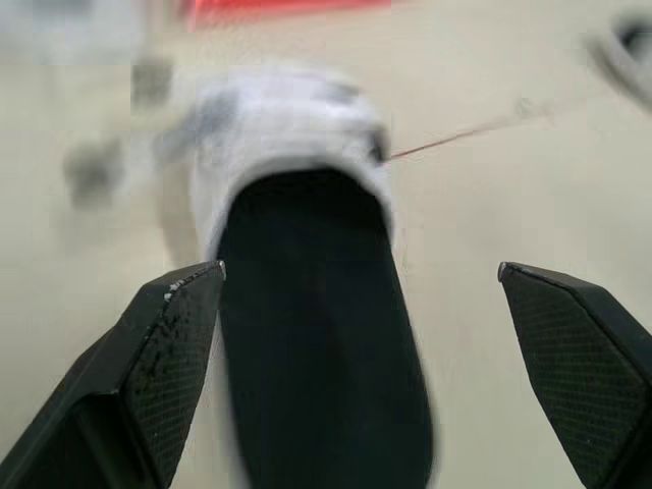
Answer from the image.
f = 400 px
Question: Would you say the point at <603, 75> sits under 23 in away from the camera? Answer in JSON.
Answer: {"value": true}

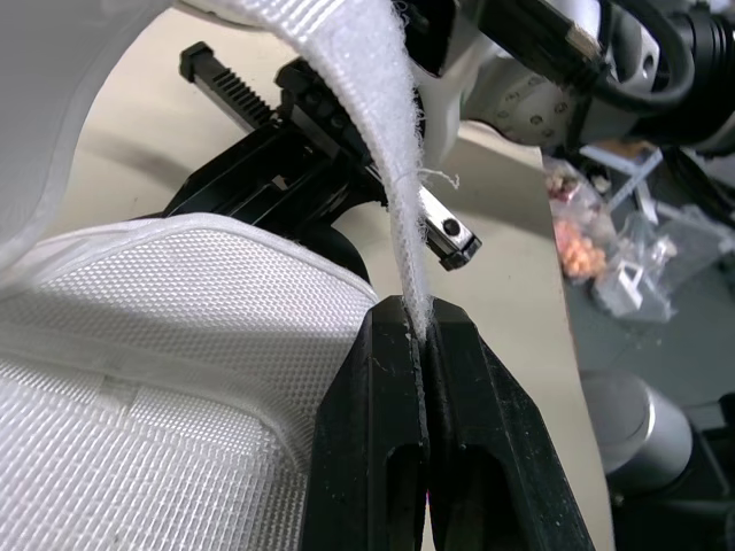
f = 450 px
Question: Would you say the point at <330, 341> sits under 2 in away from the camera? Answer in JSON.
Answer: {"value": false}

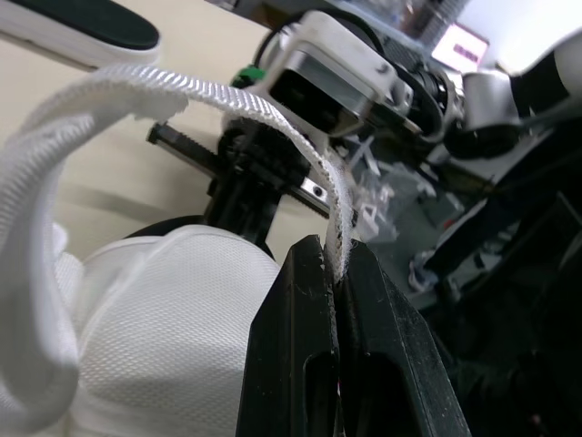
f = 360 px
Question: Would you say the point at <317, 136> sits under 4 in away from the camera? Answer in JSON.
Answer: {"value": false}

